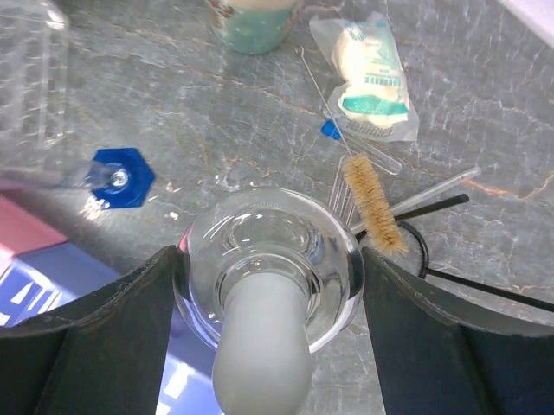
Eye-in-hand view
<question>How far would I have to move to get from the spot at (154, 207) to the spot at (206, 328) in a straight line? Report lengths in mm. No need to be exact.</question>
<answer>187 millimeters</answer>
<question>Give the depth of the spot at (154, 207) relative to the camera. Report lengths in mm. No need to be exact.</question>
<answer>296 millimeters</answer>
<question>the camera and the spot at (387, 116) less than 440 millimeters apart?</question>
<answer>yes</answer>
<question>How much extra depth does the spot at (481, 301) have over the spot at (206, 328)? Report lengths in mm. No need to be exact.</question>
<answer>208 millimeters</answer>
<question>Estimate the camera's range to the spot at (499, 297). Report lengths in mm. No need to be exact.</question>
<answer>344 millimeters</answer>
